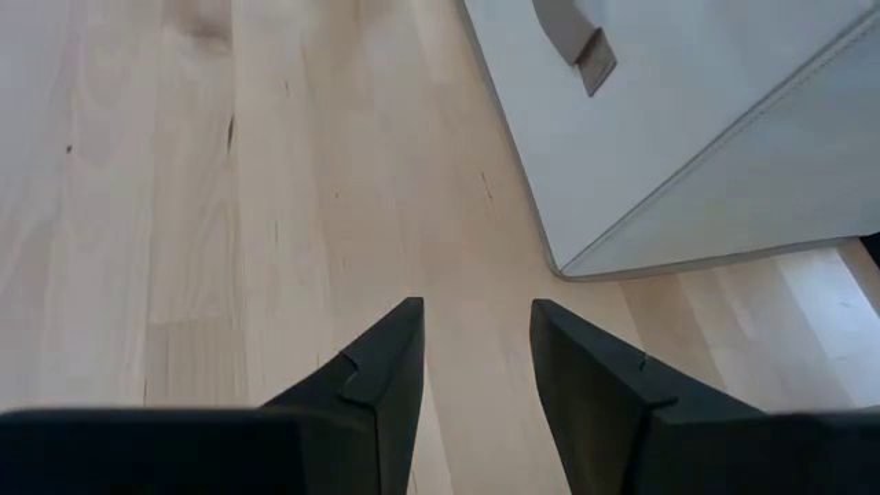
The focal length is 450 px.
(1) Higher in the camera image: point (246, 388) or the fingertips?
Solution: the fingertips
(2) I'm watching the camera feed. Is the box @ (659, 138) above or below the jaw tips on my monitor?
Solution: above
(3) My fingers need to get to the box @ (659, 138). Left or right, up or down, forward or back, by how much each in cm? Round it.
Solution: right by 8 centimeters, up by 3 centimeters, forward by 10 centimeters
